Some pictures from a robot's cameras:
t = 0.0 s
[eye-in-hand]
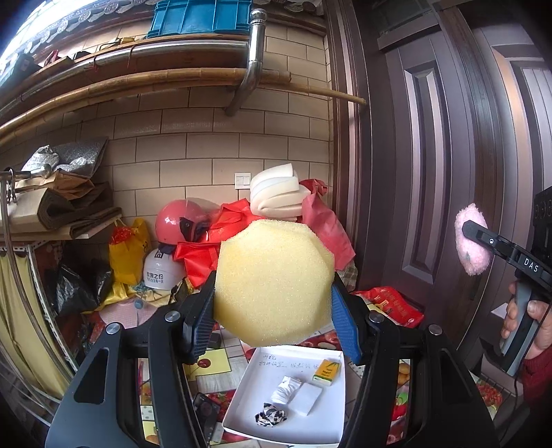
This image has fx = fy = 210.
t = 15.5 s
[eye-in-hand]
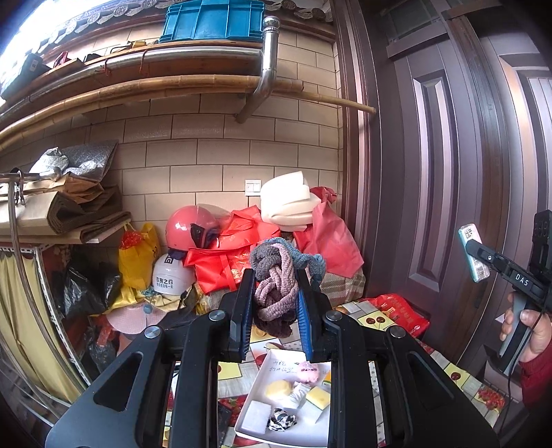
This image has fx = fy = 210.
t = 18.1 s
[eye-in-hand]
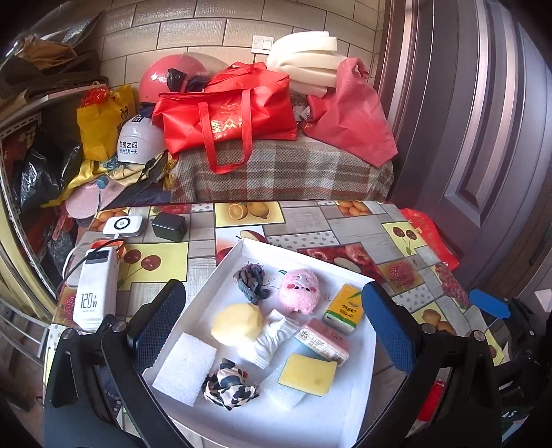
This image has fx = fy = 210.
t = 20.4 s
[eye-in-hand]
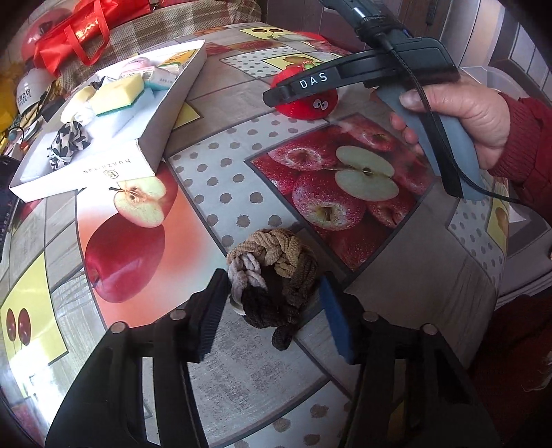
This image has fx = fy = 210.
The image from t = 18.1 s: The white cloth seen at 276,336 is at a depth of 24.8 cm.
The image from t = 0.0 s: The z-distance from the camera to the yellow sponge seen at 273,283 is 9.6 cm.
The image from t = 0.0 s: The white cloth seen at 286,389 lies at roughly 40.4 cm from the camera.
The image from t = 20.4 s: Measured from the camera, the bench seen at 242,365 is 10.0 cm away.
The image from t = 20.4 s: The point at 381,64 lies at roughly 8.3 cm from the camera.
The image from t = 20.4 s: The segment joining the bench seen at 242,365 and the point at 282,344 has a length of 2.7 cm.
